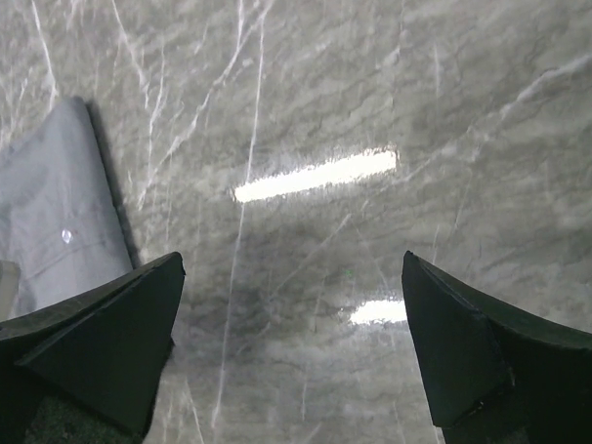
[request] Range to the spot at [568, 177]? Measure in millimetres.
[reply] around 194 millimetres
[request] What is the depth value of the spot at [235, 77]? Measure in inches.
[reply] around 11.2 inches
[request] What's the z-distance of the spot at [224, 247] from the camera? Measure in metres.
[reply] around 0.305 metres
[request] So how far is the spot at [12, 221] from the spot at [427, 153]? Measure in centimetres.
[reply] around 41.8 centimetres
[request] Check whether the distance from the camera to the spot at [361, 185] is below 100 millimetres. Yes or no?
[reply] no
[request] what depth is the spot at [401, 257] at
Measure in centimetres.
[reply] around 23.9 centimetres
